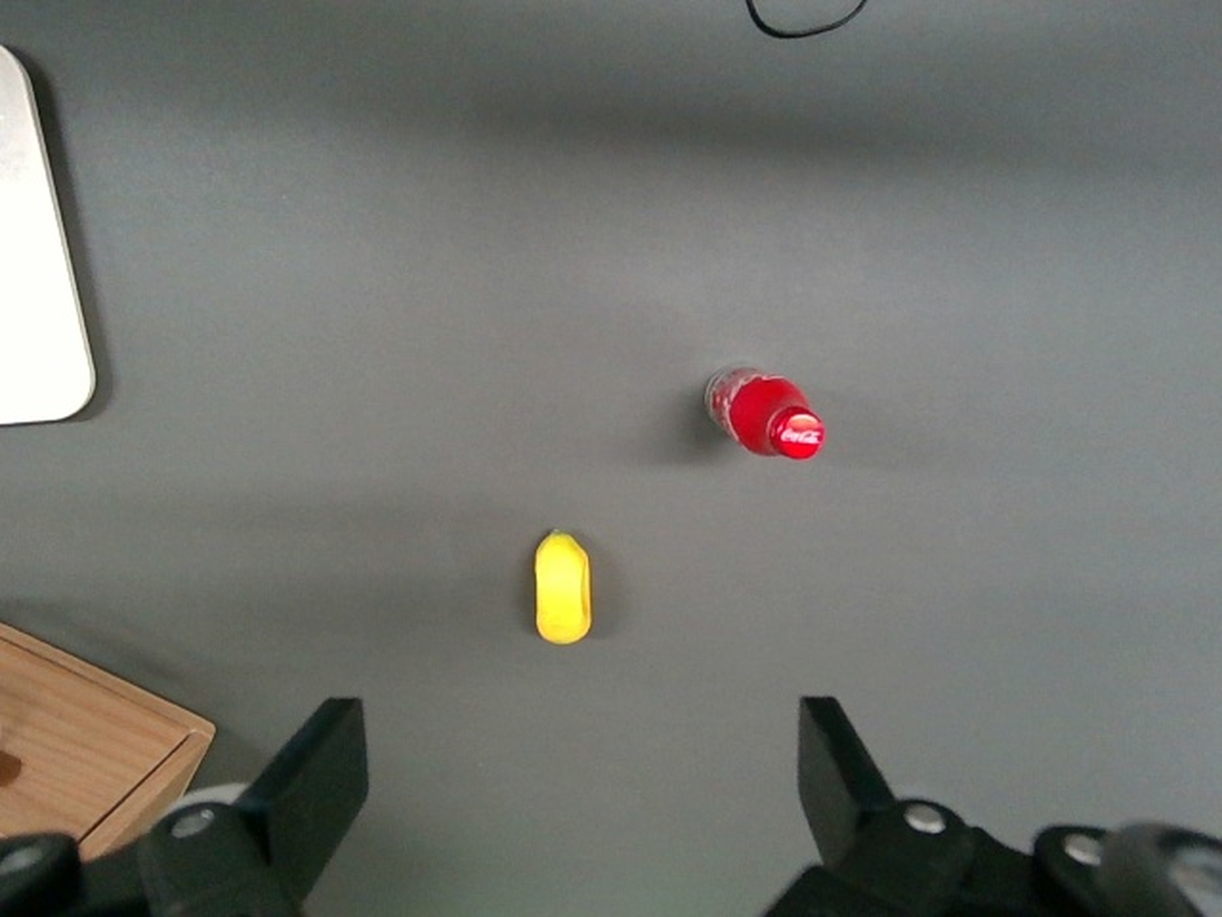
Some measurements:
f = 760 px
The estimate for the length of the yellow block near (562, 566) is eight centimetres.
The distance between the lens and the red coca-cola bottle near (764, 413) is forty-eight centimetres.
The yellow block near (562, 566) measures four centimetres across.
